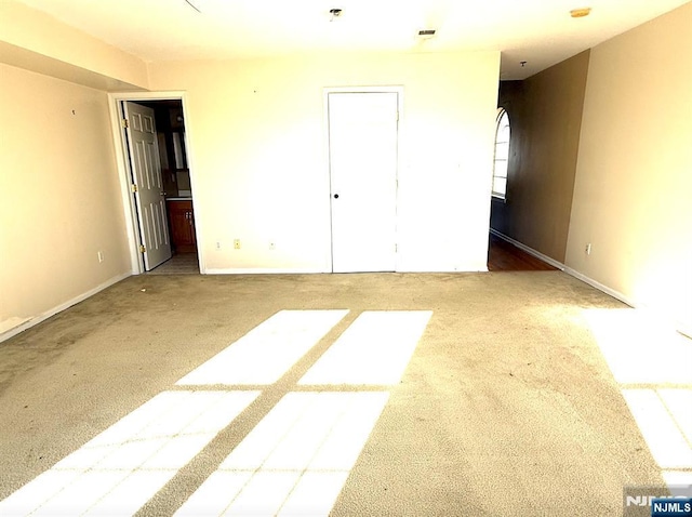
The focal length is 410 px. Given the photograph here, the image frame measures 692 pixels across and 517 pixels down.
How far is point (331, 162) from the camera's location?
4.75 m

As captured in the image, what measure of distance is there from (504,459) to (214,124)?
440 cm

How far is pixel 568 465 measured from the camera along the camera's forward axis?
1772 mm

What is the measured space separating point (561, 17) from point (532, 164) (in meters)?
2.64

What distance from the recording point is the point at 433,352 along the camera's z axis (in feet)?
9.41

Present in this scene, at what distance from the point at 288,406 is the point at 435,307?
1915 mm

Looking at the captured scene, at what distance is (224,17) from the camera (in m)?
3.25

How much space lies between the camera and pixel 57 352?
2.98 metres

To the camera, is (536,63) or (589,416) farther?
(536,63)

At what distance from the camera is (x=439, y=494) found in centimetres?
163

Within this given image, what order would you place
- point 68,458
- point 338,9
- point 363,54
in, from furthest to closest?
point 363,54 > point 338,9 > point 68,458

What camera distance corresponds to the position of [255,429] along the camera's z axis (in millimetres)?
2045

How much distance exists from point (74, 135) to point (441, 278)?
13.6 feet

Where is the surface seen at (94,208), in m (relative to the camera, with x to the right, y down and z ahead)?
(-2.71, -0.54, 4.39)

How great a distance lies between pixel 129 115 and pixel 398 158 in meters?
3.22

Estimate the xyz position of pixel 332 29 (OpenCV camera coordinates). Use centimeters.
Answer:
(-12, -205, 365)

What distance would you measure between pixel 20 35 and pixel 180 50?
1546mm

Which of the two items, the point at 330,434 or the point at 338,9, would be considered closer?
the point at 330,434

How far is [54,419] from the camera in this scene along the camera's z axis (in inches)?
85.4

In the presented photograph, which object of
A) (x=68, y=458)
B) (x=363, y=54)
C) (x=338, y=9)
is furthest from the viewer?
(x=363, y=54)

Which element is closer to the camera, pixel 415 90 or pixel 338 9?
pixel 338 9

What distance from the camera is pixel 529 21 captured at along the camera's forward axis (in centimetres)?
345

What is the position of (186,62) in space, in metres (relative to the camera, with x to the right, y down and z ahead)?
(-1.79, -2.20, 4.56)
